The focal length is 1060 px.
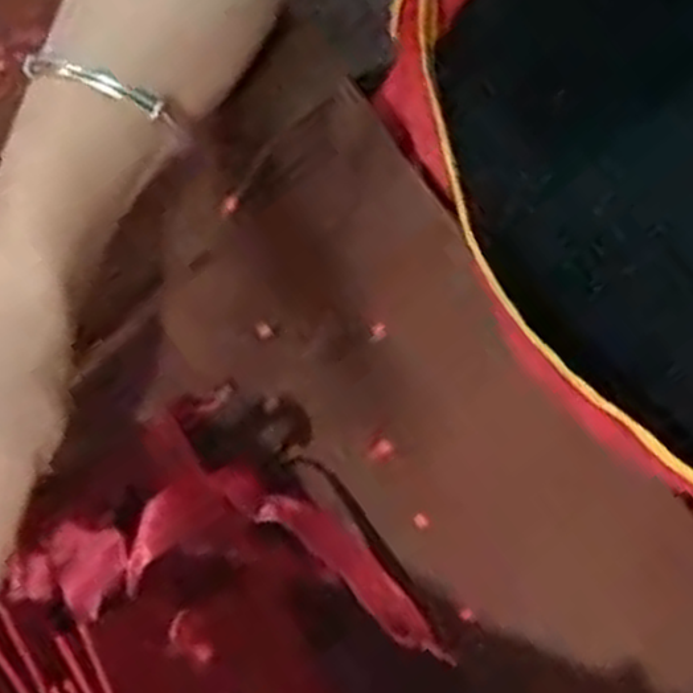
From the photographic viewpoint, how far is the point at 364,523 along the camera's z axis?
1.292 feet

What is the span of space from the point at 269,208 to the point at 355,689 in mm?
183

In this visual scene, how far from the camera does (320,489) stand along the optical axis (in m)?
0.396

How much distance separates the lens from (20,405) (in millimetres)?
311

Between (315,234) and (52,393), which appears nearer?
(52,393)

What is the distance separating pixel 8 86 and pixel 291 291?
151 mm

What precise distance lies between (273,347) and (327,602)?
0.097 metres

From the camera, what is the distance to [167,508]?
30.4 cm

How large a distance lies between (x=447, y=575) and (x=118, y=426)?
0.136 metres

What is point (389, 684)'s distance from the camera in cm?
37.4

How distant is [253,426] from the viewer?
40.1cm

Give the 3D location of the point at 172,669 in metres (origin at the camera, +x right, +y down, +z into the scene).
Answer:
(-0.060, 0.111, 0.368)

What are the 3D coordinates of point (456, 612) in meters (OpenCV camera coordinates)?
(0.040, 0.096, 0.382)

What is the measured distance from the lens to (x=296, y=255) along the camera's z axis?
414 mm

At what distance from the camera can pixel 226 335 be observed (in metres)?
0.411

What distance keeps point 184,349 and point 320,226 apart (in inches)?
2.82

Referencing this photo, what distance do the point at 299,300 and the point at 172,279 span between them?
0.053m

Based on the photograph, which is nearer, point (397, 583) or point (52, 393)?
point (52, 393)

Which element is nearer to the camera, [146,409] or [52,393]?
[52,393]

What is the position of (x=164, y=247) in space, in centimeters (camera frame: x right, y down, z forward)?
(-7.3, -4.0, 42.3)

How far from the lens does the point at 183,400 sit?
0.404 metres
